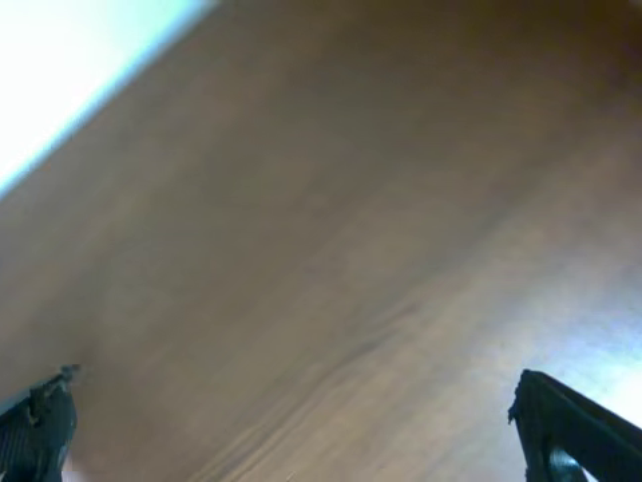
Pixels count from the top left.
Question: How far away does the surface at x=151, y=143 sit from the point where this was shot? Measure in inches. Roughly is fine. Don't use digits.
Answer: Eighteen inches.

Question: Depth reading at the surface at x=581, y=233? Measure in inches. Roughly is fine. Don't use digits.
Answer: Sixteen inches.

Question: What distance separates the surface at x=151, y=143 from the surface at x=581, y=233? Measure in inches. Roughly is fine. Don't use digits.
Answer: Seventeen inches.

Question: Estimate the camera's range to the surface at x=337, y=368. Measure in inches. Roughly is fine. Don't use digits.
Answer: Fifteen inches.

Question: how far away is the surface at x=44, y=208 from the camera in this shot
Measure in inches. Roughly is fine. Don't use digits.
Answer: Eighteen inches.

Question: I want to know how far the surface at x=498, y=126 is from the camera. Measure in inches. Roughly is fine. Don't use digits.
Answer: Seventeen inches.

Question: Give the depth of the surface at x=532, y=86 relative to the camera. Measure in inches. Roughly is fine. Don't use digits.
Answer: Seventeen inches.

